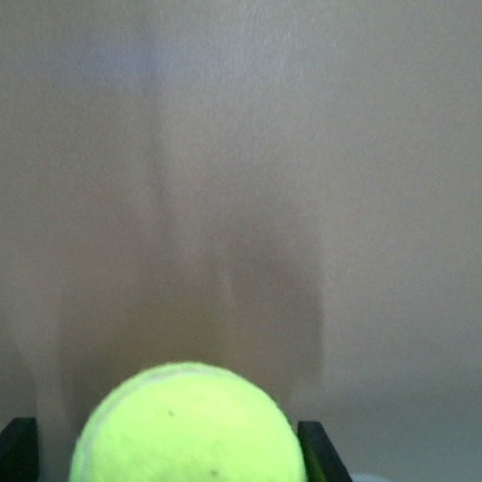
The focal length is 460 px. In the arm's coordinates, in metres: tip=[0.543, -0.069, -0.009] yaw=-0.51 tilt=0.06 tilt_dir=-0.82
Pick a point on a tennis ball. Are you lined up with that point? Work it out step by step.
Tennis ball: pixel (189, 454)
Where the gripper would land: (171, 433)
Gap right in the picture ≈ 0.005 m
Gap up in the picture ≈ 0.012 m, ignoring height (the point only appears below the landing spot because of the viewpoint)
Picture right, in the arm's axes = (cos(yaw), sin(yaw)) = (cos(-0.51), sin(-0.51)) = (0.873, -0.488)
Picture up, in the arm's axes = (-sin(yaw), cos(yaw)) = (0.488, 0.873)
Move = gap right × picture right + gap up × picture up = 0.005 × (0.873, -0.488) + 0.012 × (0.488, 0.873) = (0.010, 0.008) m
Target = tip + move = (0.543, -0.069) + (0.010, 0.008) = (0.553, -0.061) m
Distance to move = √(0.010² + 0.008²) = 0.013 m
Lined up (within 0.02 m)? 0.013 < 0.02, so yes
